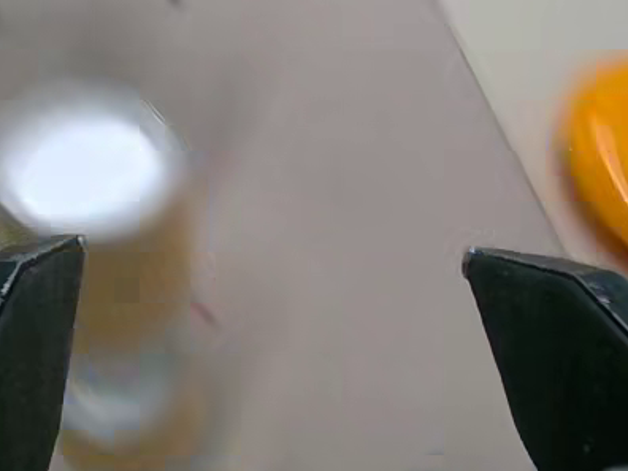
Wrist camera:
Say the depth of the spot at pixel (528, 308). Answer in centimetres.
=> Around 8.8 centimetres.
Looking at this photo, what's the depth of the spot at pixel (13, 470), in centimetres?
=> Around 6.5 centimetres.
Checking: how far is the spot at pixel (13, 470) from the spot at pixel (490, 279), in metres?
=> Around 0.069 metres.
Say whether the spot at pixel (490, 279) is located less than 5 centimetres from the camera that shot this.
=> No.
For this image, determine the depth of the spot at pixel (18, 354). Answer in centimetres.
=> Around 6.7 centimetres.
